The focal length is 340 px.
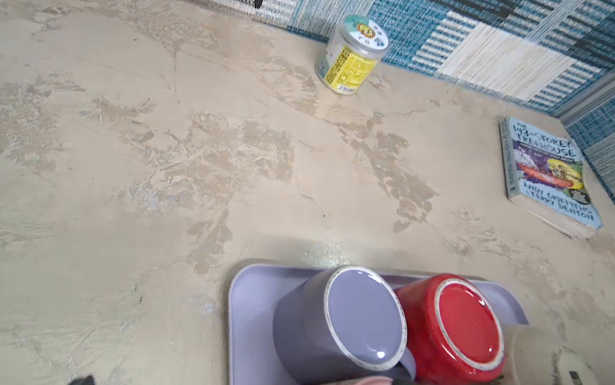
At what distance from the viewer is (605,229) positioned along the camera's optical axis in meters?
0.719

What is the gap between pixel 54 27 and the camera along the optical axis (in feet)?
1.240

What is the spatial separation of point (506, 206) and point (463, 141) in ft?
0.395

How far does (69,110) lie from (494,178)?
649mm

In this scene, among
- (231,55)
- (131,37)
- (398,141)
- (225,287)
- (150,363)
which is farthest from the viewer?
(398,141)

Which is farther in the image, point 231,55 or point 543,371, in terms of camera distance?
point 231,55

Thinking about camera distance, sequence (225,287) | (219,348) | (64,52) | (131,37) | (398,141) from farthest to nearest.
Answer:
(398,141) > (131,37) > (64,52) > (225,287) > (219,348)

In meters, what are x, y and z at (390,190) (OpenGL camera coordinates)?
(0.110, 0.004, -0.515)

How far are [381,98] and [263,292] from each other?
0.405m

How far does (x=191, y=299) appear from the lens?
1.030 ft

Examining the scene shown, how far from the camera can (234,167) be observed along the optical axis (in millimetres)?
407

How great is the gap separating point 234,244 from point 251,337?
0.087 metres

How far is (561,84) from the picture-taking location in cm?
85.9

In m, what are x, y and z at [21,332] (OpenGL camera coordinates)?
(-0.223, -0.103, -0.239)

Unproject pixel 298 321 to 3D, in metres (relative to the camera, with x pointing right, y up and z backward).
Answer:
(-0.011, -0.102, -0.305)

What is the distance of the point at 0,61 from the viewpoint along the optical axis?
1.062ft

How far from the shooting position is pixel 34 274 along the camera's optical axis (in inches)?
10.17

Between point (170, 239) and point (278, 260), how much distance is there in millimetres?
116

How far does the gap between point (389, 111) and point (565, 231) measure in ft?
1.074

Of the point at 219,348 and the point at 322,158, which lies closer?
the point at 219,348

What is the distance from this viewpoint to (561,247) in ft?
2.069

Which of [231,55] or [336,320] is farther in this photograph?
[231,55]

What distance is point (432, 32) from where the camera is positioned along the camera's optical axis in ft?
2.282
